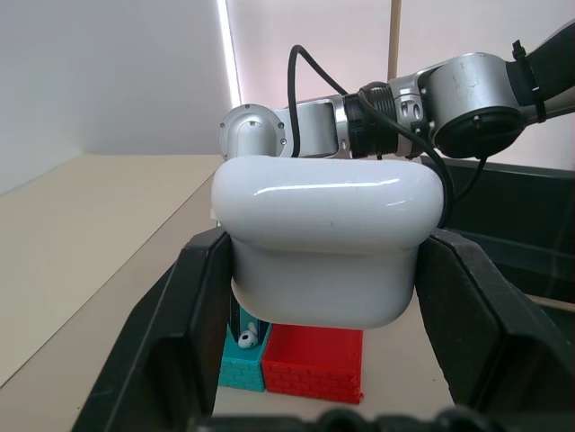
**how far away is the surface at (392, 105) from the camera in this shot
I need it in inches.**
11.0 inches.

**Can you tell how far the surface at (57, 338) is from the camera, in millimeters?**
346 millimeters.

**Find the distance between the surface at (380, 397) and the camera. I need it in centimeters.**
26.5 centimeters.

